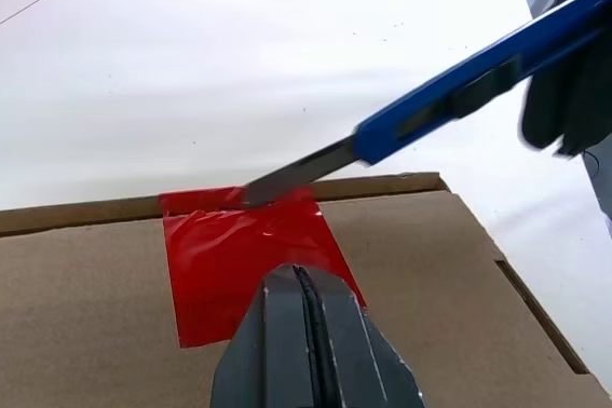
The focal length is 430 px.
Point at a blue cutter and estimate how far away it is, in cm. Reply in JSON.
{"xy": [570, 26], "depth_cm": 10.4}
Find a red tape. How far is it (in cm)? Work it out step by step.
Location: (225, 246)
Edge pixels: (170, 272), (337, 244)
Size in the image = √((337 − 170)² + (272 − 244)²) = 169 px
True size ≈ 4.5 cm
Depth = focal length × true size / size in the image = 430 × 4.5 / 169 = 11.4 cm
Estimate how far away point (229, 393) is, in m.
0.07
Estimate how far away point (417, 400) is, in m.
0.06
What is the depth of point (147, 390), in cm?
8.5
